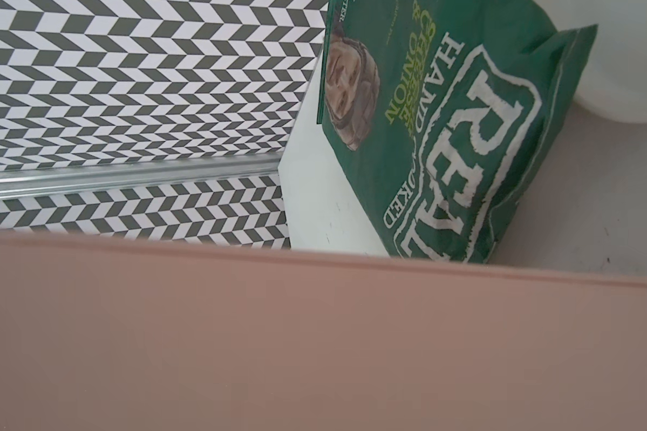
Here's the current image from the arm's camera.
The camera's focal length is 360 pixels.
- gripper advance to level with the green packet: 12.3 centimeters
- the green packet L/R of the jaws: Right
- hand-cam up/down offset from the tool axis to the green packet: Up 4.7 centimeters
